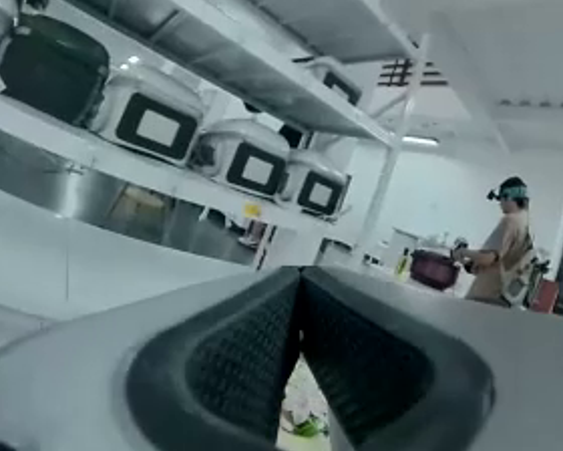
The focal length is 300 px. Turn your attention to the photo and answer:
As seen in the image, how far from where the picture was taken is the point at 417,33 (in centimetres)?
188.5

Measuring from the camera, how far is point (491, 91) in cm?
280.7

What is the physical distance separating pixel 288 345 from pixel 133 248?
1.251m

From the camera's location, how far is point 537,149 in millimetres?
3479

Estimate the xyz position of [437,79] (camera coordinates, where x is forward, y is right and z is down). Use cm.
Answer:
(368.8, 230.0, -198.4)

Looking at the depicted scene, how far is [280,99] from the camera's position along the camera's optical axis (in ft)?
3.995

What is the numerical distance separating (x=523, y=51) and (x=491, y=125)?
132.2 cm

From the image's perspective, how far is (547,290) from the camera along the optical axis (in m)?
2.981

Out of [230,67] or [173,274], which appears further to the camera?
[173,274]

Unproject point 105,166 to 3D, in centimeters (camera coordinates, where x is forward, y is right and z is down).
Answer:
(63.1, -39.9, -11.2)

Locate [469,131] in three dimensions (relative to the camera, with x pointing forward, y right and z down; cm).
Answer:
(382.6, 276.9, -120.6)

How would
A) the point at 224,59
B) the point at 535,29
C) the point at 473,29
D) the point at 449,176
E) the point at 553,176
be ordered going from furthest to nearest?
the point at 449,176 → the point at 553,176 → the point at 473,29 → the point at 535,29 → the point at 224,59

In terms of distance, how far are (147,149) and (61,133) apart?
306 millimetres

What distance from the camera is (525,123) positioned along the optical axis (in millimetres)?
2794

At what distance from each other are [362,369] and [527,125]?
4.214 meters

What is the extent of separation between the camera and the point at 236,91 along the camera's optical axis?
1357mm

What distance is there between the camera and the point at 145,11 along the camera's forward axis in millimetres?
732

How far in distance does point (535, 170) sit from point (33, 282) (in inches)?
201.47

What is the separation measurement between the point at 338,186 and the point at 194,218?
2.812 metres

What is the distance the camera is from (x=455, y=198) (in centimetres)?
425.6

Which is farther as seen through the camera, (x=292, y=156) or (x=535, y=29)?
(x=535, y=29)

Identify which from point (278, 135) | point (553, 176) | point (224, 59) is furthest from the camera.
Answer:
point (553, 176)

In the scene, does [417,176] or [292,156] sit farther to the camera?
[417,176]
